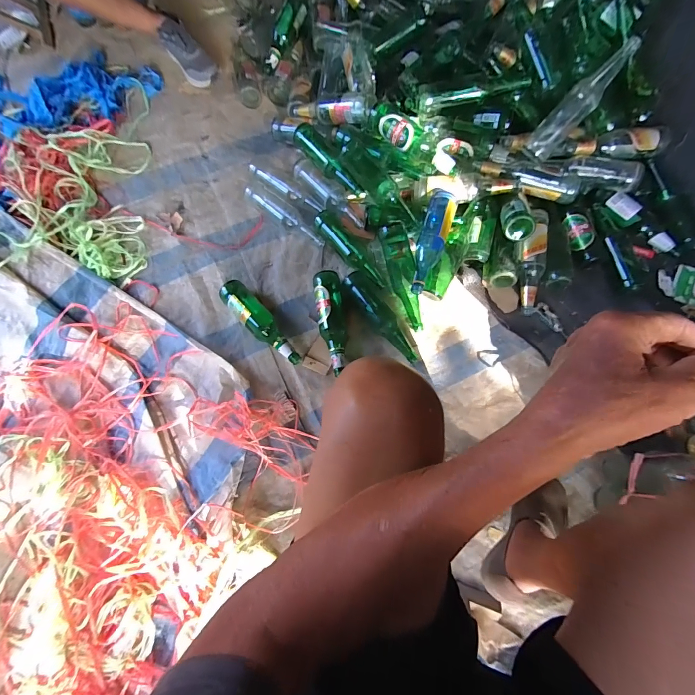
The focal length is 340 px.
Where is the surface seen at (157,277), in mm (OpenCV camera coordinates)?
(-537, -199, 950)

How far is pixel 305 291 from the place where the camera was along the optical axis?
0.913 metres

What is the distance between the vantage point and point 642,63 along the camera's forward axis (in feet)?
2.976

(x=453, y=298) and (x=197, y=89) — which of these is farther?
(x=197, y=89)

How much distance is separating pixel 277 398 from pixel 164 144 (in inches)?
37.99

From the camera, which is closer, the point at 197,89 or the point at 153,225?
the point at 153,225

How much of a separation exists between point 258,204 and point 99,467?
773mm

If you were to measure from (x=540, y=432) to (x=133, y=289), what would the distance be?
1.041 meters

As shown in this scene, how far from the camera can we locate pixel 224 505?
702 millimetres

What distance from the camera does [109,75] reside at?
3.984ft

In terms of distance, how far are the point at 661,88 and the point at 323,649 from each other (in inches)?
55.30

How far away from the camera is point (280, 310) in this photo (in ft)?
2.921

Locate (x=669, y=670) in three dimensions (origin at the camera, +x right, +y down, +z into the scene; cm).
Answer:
(23.9, 24.0, 25.0)

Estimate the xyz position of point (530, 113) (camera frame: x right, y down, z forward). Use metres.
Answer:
(0.519, -0.663, 0.953)

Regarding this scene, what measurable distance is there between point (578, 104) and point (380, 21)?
68.1 cm

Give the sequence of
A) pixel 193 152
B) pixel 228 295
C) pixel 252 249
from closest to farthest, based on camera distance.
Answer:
pixel 228 295
pixel 252 249
pixel 193 152

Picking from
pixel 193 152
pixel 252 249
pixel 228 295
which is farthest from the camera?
pixel 193 152

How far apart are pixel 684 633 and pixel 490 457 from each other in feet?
0.695

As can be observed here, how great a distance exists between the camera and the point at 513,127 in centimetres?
99.3

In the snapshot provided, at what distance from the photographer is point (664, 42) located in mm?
857

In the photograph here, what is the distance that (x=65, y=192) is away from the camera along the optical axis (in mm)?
1044

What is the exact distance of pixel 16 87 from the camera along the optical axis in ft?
4.023

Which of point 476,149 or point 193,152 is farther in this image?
point 193,152
